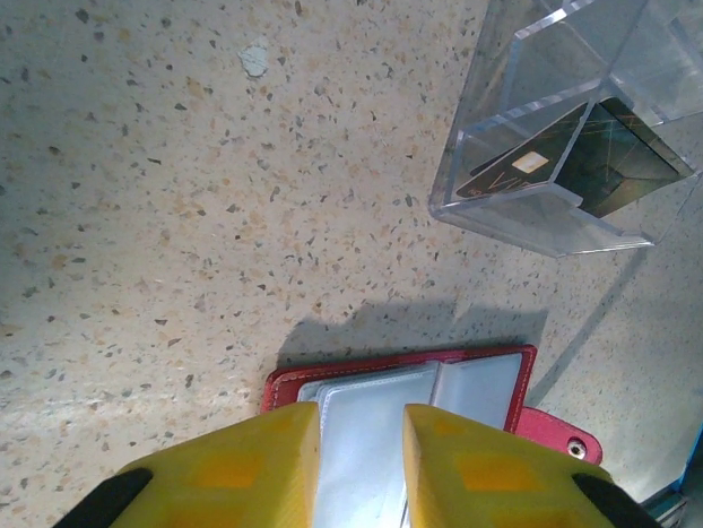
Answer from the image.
the spot at pixel (240, 89) distance from lens (millimeters): 119
closer to viewer the spot at pixel (567, 283) vs the spot at pixel (369, 196): spot at pixel (369, 196)
the spot at pixel (197, 96) camera depth (millimeters): 114
how much farther the spot at pixel (265, 395) is than the spot at pixel (48, 190) (millimeters): 45
the spot at pixel (67, 143) depth (from camera) (millimeters): 100
d(the spot at pixel (240, 89), the spot at pixel (67, 143)) (millimeters): 44
estimated 3D distance, the spot at pixel (197, 96) to the spot at pixel (265, 395) (millimeters): 93
